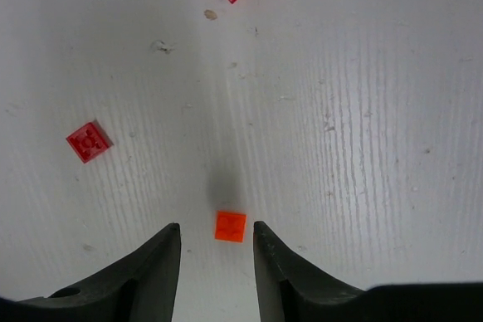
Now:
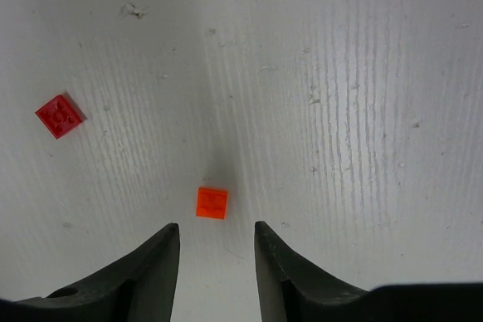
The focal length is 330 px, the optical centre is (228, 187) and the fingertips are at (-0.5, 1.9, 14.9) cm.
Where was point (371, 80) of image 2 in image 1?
[382, 109]
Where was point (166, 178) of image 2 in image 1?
[186, 201]
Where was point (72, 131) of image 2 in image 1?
[99, 156]
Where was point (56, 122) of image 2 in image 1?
[85, 147]
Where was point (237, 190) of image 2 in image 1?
[255, 213]
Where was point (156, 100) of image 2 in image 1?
[179, 128]
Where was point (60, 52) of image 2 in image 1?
[93, 84]
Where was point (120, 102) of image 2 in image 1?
[146, 129]
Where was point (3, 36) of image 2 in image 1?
[42, 70]
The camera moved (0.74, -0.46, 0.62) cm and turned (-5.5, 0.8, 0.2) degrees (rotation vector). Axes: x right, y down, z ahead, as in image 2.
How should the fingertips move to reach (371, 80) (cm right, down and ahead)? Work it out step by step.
In image 1: (382, 109)
Lens distortion: small
Corrected for the turn = (382, 109) rotated by (5.5, -0.8, -0.2) degrees = (380, 75)
Shift in x = 380 - 371 = 9 px, too small to triangulate
Depth ≈ 15.0 cm
Right of the camera = (x - centre x) * depth / focal length = (371 - 228) * 15.0 / 330 = 6.5 cm
Down from the camera = (y - centre y) * depth / focal length = (80 - 187) * 15.0 / 330 = -4.9 cm
Offset = (right, down, depth) - fingertips = (6.5, -4.9, 15.0) - (-0.5, 1.9, 14.9) = (7.0, -6.8, 0.1) cm
Between the fingers? no
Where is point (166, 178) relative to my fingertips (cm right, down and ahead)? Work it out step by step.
In image 1: (186, 201)
Lens distortion: small
Corrected for the turn = (186, 201) rotated by (5.5, -0.8, -0.2) degrees = (181, 169)
Shift in x = 181 - 166 = 15 px
Pixels from centre = 181 - 228 = -47 px
Depth = (focal length * move right - pixels from centre * move ahead) / shift = (330 * 0.74 - (-47) * 0.62) / 15 = (244.2 - (-29.14)) / 15 = 273.34 / 15 = 18.2 cm
Right of the camera = (x - centre x) * depth / focal length = (166 - 228) * 18.2 / 330 = -3.4 cm
Down from the camera = (y - centre y) * depth / focal length = (178 - 187) * 18.2 / 330 = -0.5 cm
Offset = (right, down, depth) - fingertips = (-3.4, -0.5, 18.2) - (-0.5, 1.9, 14.9) = (-2.9, -2.4, 3.3) cm
Between the fingers? no
